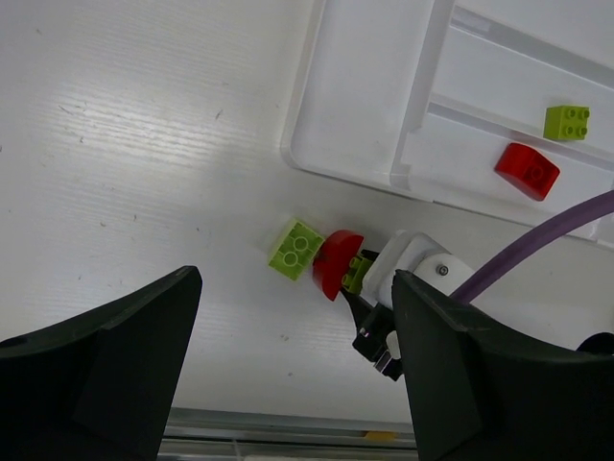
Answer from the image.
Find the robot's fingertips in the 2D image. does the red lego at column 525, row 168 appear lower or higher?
higher
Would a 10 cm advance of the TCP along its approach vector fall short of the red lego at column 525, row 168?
yes
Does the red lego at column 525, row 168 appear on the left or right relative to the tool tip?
right
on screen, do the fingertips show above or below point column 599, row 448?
above
